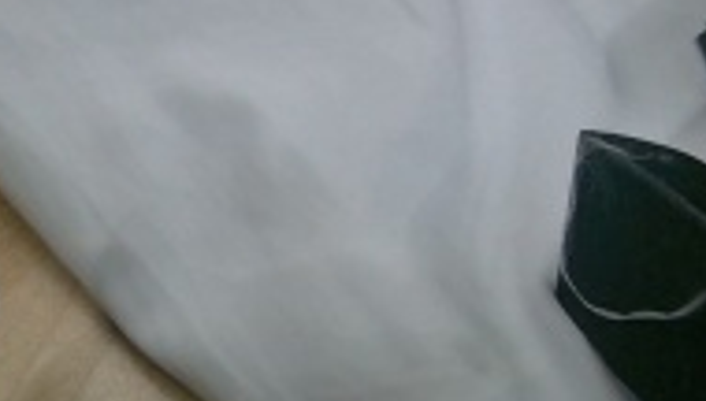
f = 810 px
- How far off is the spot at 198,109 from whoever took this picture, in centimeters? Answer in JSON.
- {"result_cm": 12.8}
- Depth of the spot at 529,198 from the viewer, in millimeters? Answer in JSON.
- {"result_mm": 116}
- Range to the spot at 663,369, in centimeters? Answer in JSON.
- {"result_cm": 8.4}
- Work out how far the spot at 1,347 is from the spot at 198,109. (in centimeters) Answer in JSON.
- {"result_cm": 4.9}
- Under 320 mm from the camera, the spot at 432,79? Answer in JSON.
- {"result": true}
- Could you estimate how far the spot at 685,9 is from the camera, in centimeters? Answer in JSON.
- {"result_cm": 17.1}
